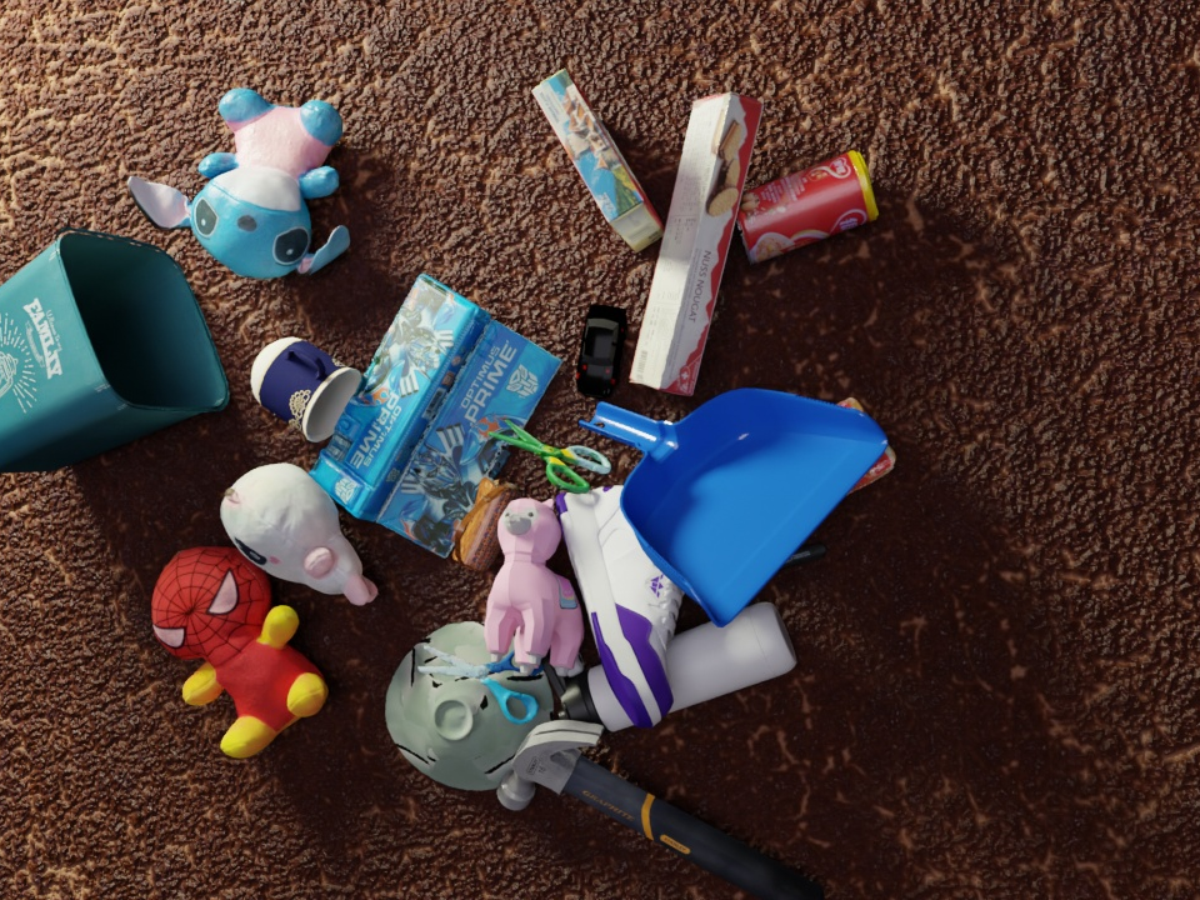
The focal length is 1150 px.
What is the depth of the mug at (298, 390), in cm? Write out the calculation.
Edge pixels: (254, 359), (343, 411)
Physical span parallel to the image plane ≈ 10.4 cm
Span in the image = √((343 - 254)² + (411 - 359)²) = 103 px
Depth = focal length · physical span / span in the image = 1150 · 10.4 / 103 = 116.1 cm
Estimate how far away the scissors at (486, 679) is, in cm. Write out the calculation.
Edge pixels: (424, 646), (537, 710)
Physical span parallel to the image plane ≈ 12.6 cm
Span in the image = √((537 - 424)² + (710 - 646)²) = 130 px
Depth = focal length · physical span / span in the image = 1150 · 12.6 / 130 = 111.5 cm
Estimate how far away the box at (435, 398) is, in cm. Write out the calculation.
Edge pixels: (480, 308), (358, 519)
Physical span parallel to the image plane ≈ 24.4 cm
Span in the image = √((480 - 358)² + (519 - 308)²) = 244 px
Depth = focal length · physical span / span in the image = 1150 · 24.4 / 244 = 115.0 cm
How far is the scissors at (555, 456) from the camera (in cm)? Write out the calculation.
Edge pixels: (485, 433), (607, 474)
Physical span parallel to the image plane ≈ 12.5 cm
Span in the image = √((607 - 485)² + (474 - 433)²) = 129 px
Depth = focal length · physical span / span in the image = 1150 · 12.5 / 129 = 111.4 cm
